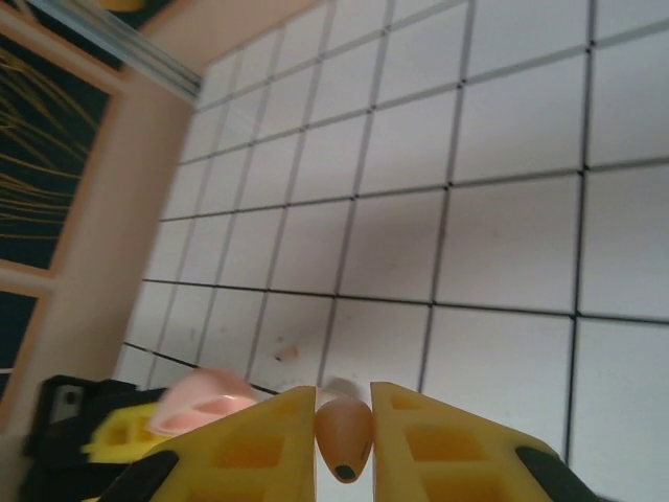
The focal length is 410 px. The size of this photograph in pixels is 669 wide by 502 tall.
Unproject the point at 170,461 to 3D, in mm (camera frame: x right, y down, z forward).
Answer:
(-24, 31, 61)

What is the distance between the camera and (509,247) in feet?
0.975

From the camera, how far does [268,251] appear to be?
473mm

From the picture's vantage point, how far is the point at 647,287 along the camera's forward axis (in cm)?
23.8

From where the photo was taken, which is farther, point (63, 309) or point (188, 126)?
point (188, 126)

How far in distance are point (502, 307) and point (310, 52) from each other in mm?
419

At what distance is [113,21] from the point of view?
0.669 meters

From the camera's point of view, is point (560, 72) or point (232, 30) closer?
point (560, 72)

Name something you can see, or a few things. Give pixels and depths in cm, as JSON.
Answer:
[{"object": "tiny pale pinkish-cream earbud", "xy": [344, 440], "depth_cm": 7.9}]

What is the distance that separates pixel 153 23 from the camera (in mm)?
666

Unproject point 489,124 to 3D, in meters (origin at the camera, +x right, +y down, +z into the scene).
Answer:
(0.128, -0.107, 0.337)

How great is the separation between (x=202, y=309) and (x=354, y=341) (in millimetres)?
249

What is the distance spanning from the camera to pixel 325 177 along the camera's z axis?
448mm

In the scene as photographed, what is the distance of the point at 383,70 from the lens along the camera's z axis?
43.9cm

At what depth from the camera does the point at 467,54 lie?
0.372m

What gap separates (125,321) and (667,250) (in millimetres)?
723

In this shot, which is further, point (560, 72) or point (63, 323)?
point (63, 323)

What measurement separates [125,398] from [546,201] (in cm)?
28.3
